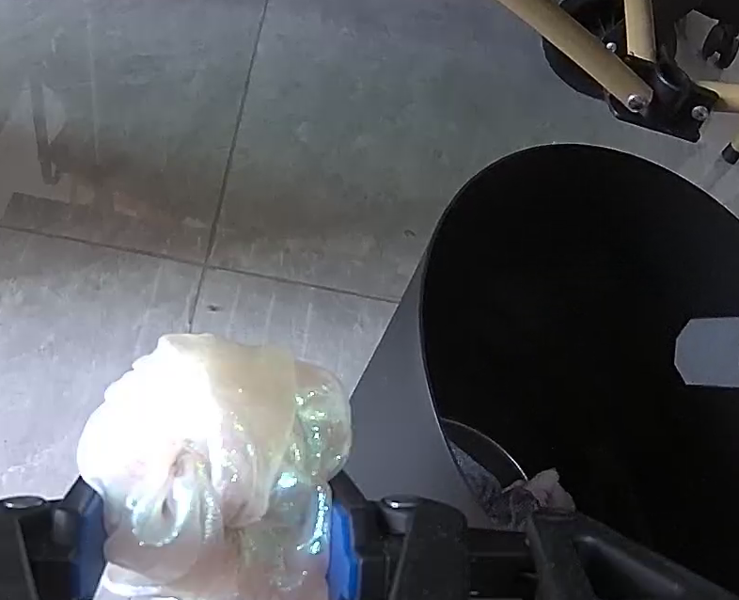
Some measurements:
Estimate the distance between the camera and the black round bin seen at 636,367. About 40.0 cm.
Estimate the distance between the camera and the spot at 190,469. About 11.9 cm.
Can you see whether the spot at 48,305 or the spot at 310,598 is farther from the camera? The spot at 48,305.
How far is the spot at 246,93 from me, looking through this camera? About 66.6 cm.
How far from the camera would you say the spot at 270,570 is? About 12.4 cm.
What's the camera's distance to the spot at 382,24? About 78.4 cm.
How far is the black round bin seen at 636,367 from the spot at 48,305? About 41.7 cm.
